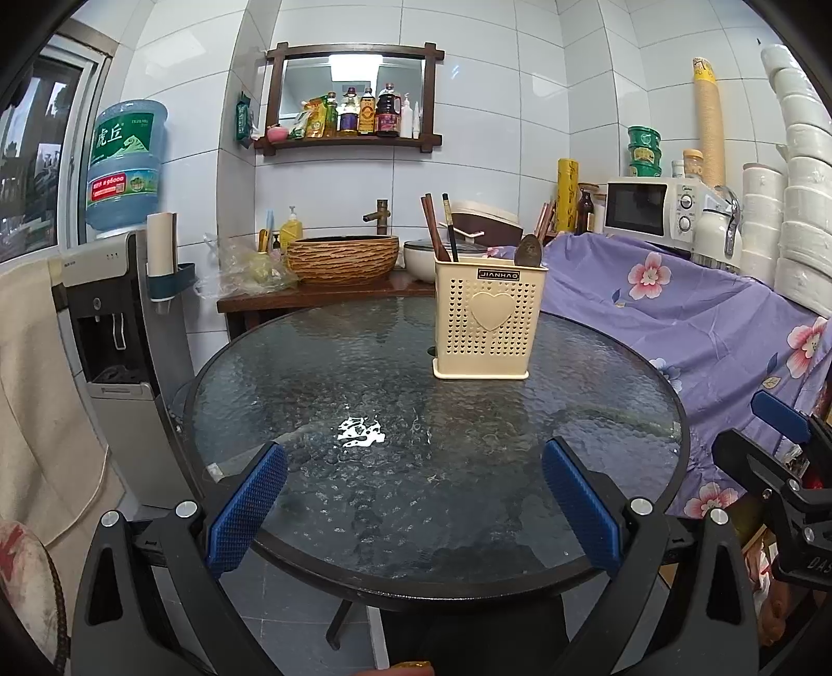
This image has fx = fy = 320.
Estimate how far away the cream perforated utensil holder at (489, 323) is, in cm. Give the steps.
Physical size ≈ 13.4 cm
Edges: (436, 317), (538, 319)
Apparent size = √((538 − 436)² + (319 − 317)²) = 102 px
Distance = focal length × physical size ÷ apparent size = 320 × 13.4 ÷ 102 = 42.0 cm
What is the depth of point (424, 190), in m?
1.257
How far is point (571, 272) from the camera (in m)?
1.022
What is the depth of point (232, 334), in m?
0.931
